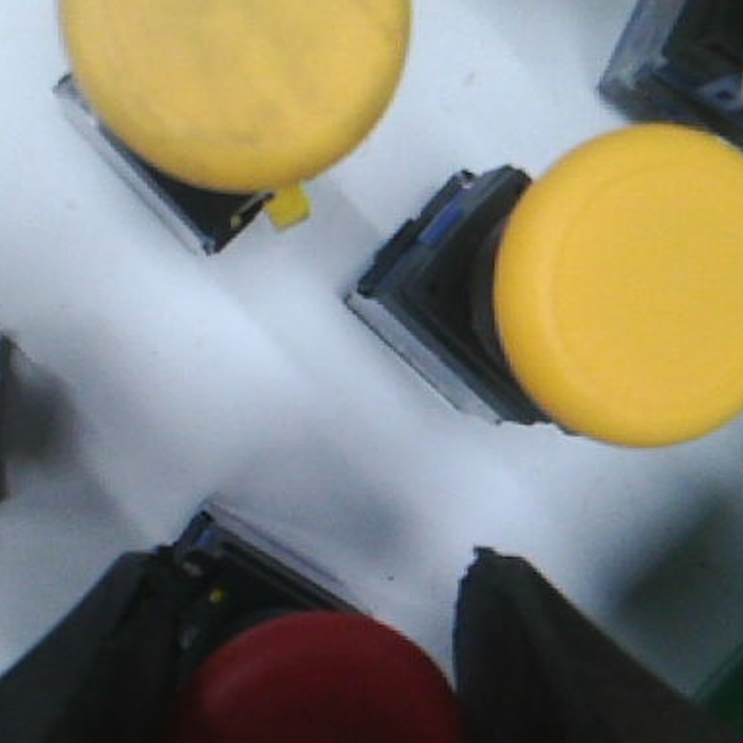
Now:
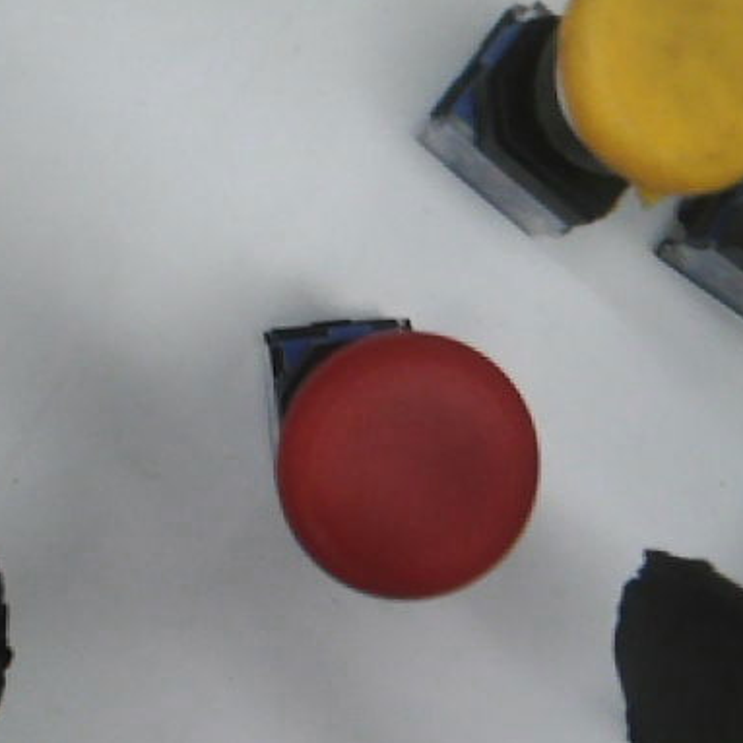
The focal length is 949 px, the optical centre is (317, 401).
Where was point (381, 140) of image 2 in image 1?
[18, 104]
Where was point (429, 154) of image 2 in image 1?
[79, 132]
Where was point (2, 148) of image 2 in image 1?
out of view
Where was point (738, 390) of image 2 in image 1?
[422, 476]
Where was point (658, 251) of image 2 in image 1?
[344, 297]
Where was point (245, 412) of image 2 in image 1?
out of view
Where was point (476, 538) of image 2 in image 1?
out of view
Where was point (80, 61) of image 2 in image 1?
out of view
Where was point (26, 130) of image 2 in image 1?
out of view
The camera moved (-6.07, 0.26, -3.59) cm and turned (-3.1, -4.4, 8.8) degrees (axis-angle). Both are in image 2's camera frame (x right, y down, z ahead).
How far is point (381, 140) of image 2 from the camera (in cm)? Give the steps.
Match in image 1: (18, 104)
Lens distortion: small
With the camera's turn undone = (18, 104) rotated by (3.1, 4.4, -8.8) degrees = (47, 98)
Disparity in x = 47 − 381 = -334 px
Pixels from centre = 47 − 317 = -270 px
Depth = (focal length × move right − pixels from centre × move ahead) / disparity = (949 × (-6.07) − (-270) × (-3.59)) / (-334) = (-5760.43 − 969.3) / (-334) = -6729.73 / (-334) = 20.1 cm
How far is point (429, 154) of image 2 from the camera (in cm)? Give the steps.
Match in image 1: (79, 132)
Lens distortion: small
With the camera's turn undone = (79, 132) rotated by (3.1, 4.4, -8.8) degrees = (110, 115)
Disparity in x = 110 − 429 = -319 px
Pixels from centre = 110 − 317 = -207 px
Depth = (focal length × move right − pixels from centre × move ahead) / disparity = (949 × (-6.07) − (-207) × (-3.59)) / (-319) = (-5760.43 − 743.13) / (-319) = -6503.56 / (-319) = 20.4 cm
